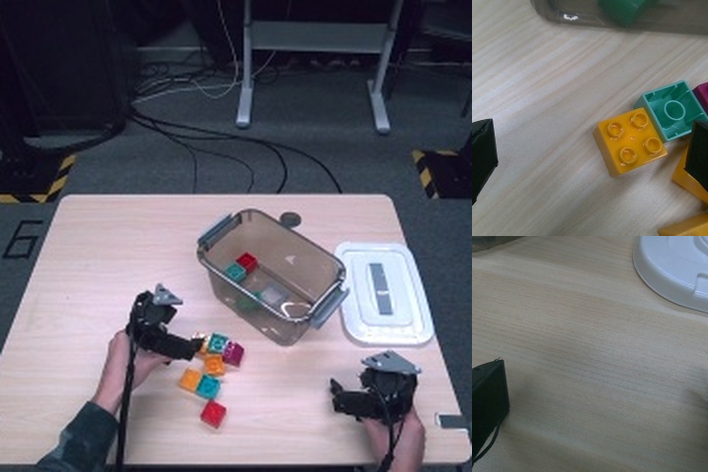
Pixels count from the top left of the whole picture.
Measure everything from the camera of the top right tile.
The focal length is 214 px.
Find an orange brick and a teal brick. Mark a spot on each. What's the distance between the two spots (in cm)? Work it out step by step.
Orange brick: at (629, 141), depth ≈ 12.3 cm
Teal brick: at (671, 109), depth ≈ 13.3 cm
Offset across the image ≈ 3.5 cm
Depth offset = 13.3 − 12.3 = 1.0 cm
Straight-line distance = √(offset across the image² + depth offset²) = √(3.5² + 1.0²) = 3.6 cm
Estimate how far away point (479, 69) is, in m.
0.156
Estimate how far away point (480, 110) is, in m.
0.145
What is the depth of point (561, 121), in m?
0.146
